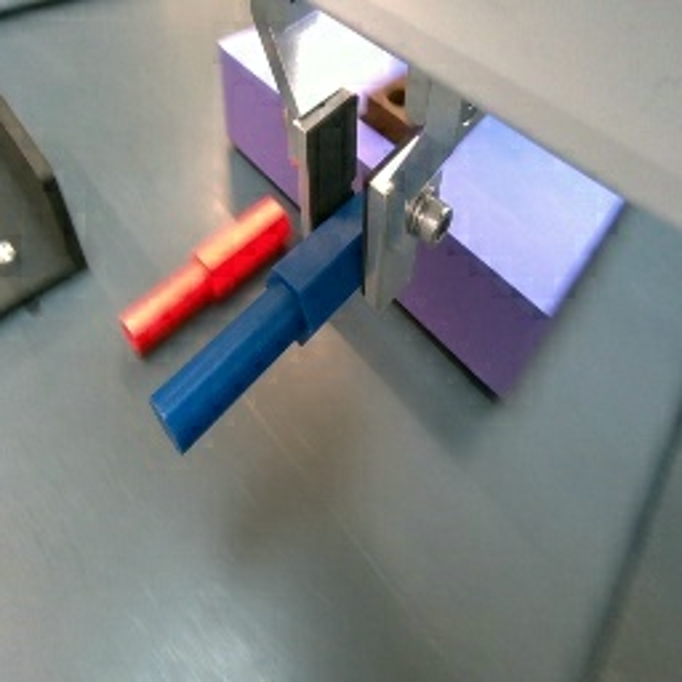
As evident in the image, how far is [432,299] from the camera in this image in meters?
0.218

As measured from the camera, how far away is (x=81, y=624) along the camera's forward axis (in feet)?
0.497

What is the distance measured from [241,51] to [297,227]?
0.091 metres

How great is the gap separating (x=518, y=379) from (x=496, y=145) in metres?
0.101

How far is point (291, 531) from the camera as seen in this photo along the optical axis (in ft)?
0.576

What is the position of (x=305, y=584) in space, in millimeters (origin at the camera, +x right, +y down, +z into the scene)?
(-11, 73, 166)

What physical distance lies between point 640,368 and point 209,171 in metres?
0.288

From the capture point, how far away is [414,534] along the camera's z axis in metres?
0.180

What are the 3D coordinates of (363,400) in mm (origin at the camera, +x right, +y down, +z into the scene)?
(15, 23, 210)

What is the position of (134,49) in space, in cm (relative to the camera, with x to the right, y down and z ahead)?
(-17.5, -19.3, 36.2)

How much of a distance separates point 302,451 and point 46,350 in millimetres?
135

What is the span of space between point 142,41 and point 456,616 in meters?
0.416

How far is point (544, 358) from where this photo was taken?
0.776ft

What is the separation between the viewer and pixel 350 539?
6.95 inches

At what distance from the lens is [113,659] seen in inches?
5.80

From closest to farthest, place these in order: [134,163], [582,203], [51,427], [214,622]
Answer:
1. [214,622]
2. [51,427]
3. [582,203]
4. [134,163]

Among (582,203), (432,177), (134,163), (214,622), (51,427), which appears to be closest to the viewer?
(432,177)

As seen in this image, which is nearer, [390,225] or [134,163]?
[390,225]

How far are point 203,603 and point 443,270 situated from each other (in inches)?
6.04

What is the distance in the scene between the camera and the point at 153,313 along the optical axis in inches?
8.03

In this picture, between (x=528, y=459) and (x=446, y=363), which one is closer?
(x=528, y=459)

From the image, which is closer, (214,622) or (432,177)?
(432,177)

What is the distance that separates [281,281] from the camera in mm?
138
